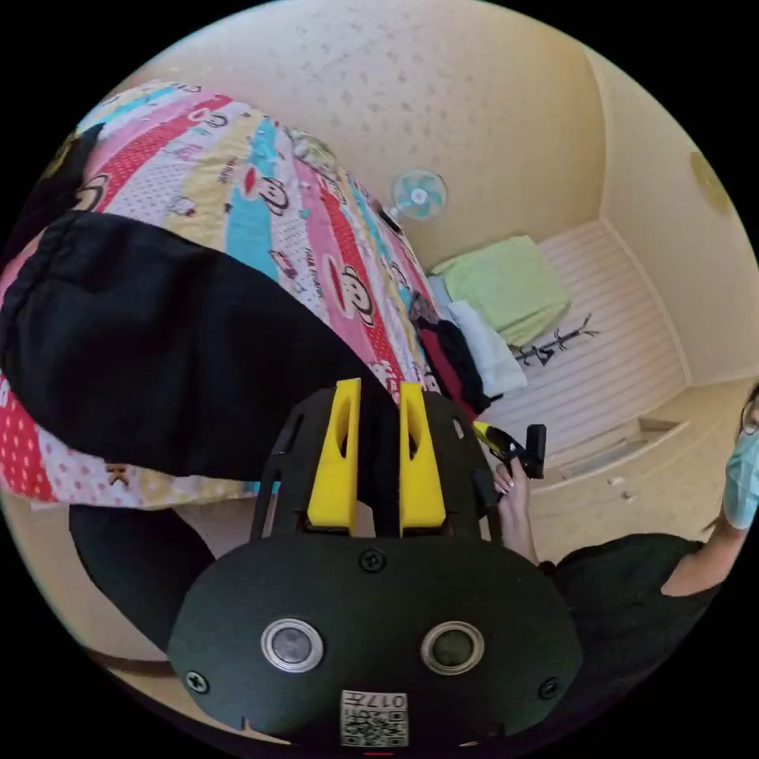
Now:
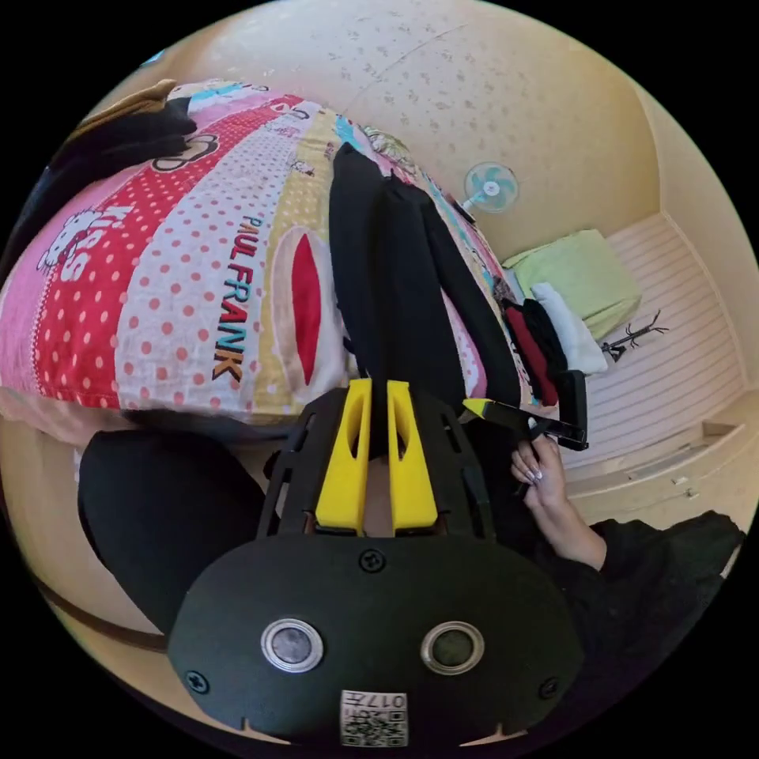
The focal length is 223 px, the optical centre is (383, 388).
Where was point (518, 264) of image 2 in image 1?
[446, 271]
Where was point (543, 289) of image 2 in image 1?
[459, 308]
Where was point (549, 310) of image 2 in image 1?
[465, 330]
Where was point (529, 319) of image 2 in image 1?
[443, 339]
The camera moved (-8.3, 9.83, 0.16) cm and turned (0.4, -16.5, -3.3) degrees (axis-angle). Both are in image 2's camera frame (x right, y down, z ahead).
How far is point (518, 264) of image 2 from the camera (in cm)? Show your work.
Same point in image 1: (446, 271)
Lens distortion: too large to triangulate
Depth ~ 175.0 cm
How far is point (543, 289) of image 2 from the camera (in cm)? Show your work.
Same point in image 1: (459, 308)
Lens distortion: too large to triangulate
Depth ~ 65.0 cm
